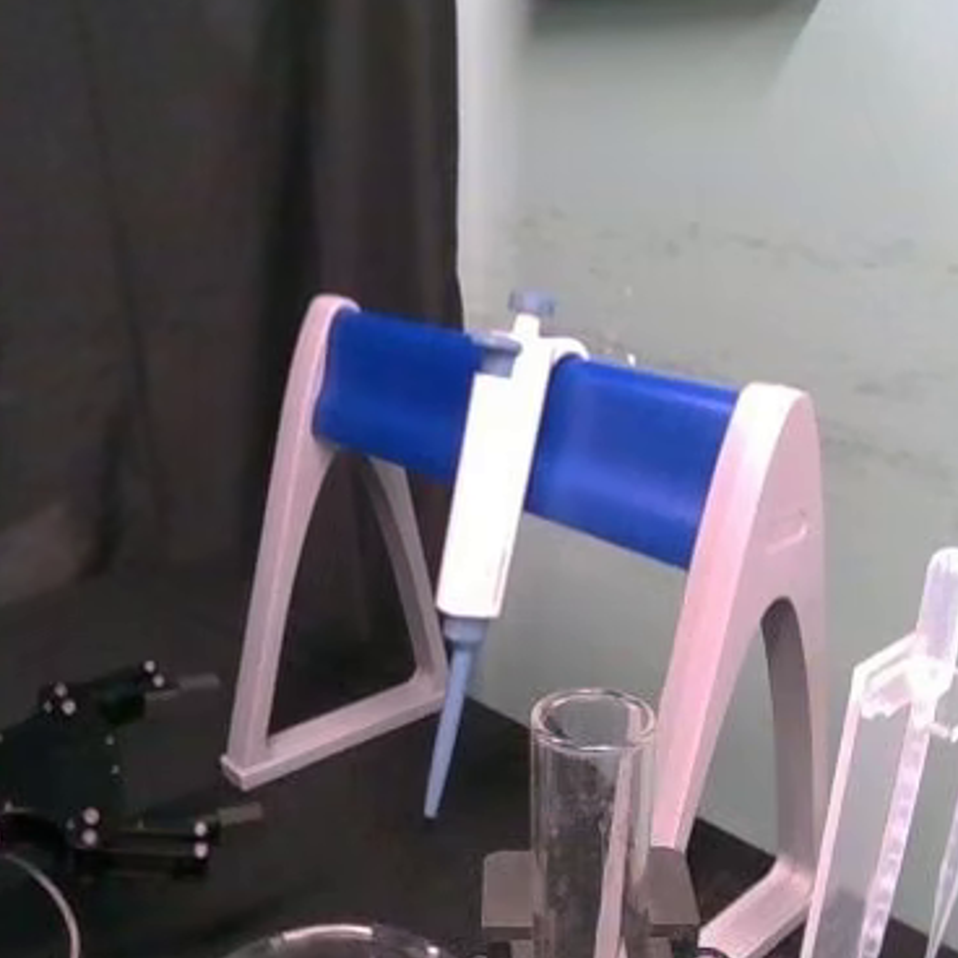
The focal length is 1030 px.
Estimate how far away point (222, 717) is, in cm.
67.3
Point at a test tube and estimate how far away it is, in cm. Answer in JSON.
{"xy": [568, 954], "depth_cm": 14.2}
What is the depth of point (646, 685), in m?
1.006
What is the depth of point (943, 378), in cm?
71.4
